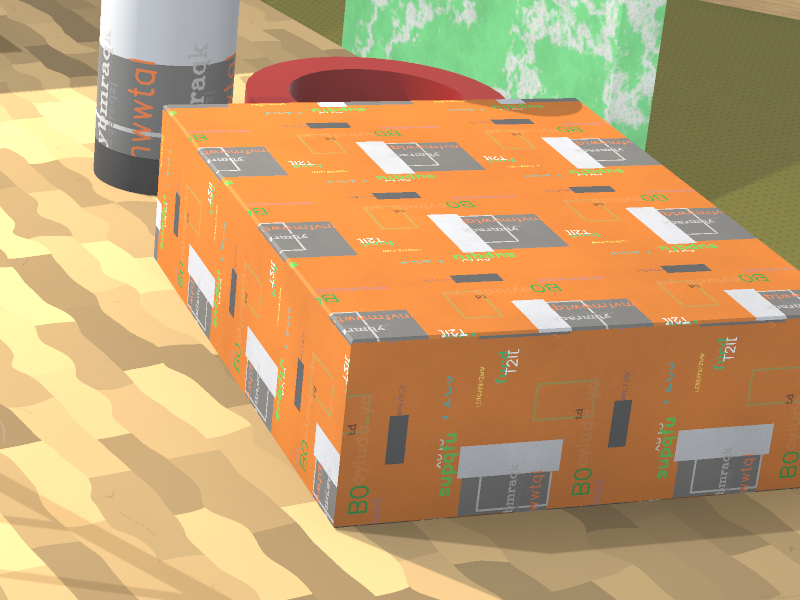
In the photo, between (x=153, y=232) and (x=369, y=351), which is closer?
(x=369, y=351)

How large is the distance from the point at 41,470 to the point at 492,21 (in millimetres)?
2233

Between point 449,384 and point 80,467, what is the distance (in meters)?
0.114

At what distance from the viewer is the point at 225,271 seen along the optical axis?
0.746 m

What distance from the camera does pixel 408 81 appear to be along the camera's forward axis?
995 mm

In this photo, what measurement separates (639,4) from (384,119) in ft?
6.121

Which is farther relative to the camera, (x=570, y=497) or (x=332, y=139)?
(x=332, y=139)

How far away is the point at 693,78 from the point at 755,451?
2778 mm

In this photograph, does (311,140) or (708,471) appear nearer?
(708,471)

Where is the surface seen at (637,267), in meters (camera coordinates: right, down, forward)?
(0.073, -0.010, 0.706)

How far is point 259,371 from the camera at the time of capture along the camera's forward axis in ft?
2.347

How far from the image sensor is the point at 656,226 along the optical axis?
0.742m

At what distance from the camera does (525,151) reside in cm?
80.0

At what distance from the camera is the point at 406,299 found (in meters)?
0.664

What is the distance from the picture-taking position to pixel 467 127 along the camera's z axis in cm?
81.9

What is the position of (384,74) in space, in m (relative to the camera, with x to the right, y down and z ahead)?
(-0.007, -0.098, 0.996)

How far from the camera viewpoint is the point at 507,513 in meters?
0.675

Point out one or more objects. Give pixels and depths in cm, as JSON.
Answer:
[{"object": "box", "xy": [479, 306], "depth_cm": 66.5}]
